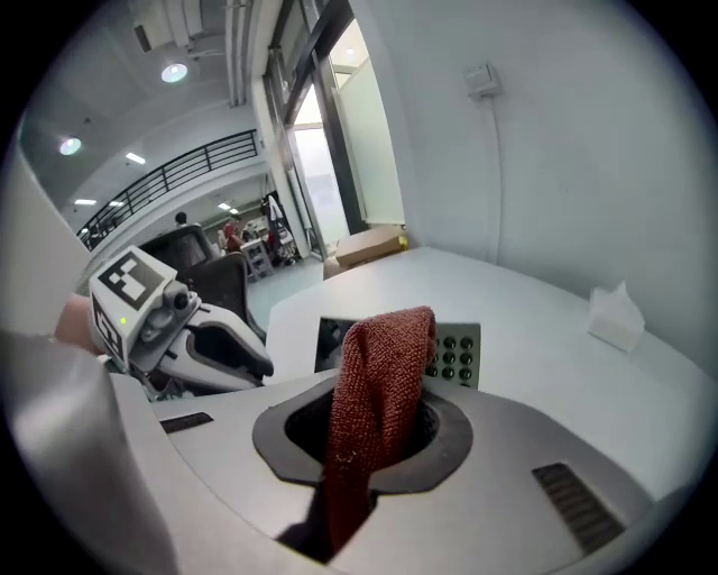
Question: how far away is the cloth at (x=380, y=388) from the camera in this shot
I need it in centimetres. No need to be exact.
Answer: ~6cm

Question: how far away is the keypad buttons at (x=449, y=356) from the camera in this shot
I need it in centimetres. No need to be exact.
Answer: ~12cm

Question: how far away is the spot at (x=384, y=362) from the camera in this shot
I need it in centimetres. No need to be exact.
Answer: ~7cm

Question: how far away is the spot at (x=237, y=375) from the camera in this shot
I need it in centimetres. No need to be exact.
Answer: ~12cm

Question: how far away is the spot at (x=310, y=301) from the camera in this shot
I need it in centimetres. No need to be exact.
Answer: ~46cm

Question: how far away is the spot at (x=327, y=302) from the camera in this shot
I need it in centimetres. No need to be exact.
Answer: ~43cm

